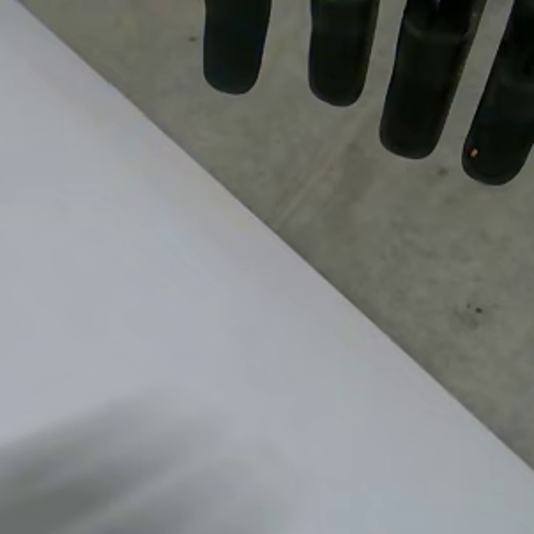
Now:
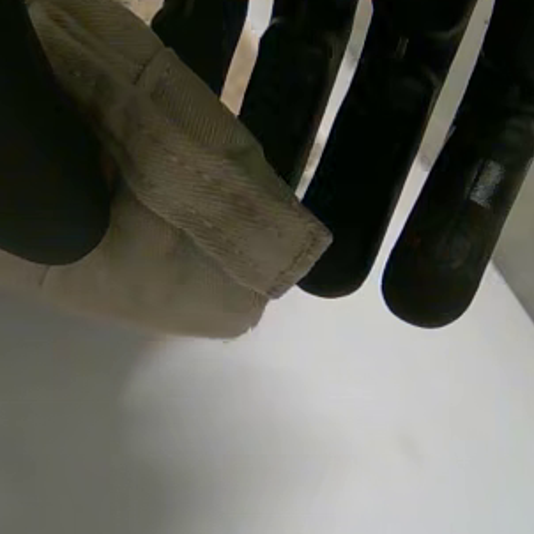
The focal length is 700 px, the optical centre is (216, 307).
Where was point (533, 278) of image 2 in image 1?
[332, 256]
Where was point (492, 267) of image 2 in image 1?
[297, 255]
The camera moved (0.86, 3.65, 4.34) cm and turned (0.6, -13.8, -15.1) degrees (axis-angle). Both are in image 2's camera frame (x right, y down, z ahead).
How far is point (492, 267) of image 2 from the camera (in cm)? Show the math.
In image 1: (297, 255)
Lens distortion: small
With the camera's turn undone = (297, 255) rotated by (-0.6, 13.8, 15.1) degrees = (485, 307)
Parallax in y = 307 - 267 = 40 px
Pixels from centre = 307 - 307 = 0 px
Depth = (focal length · move down - pixels from centre · move ahead) / parallax = (700 · 3.65 - 0 · 4.34) / 40 = (2555 - 0) / 40 = 2555 / 40 = 63.9 cm
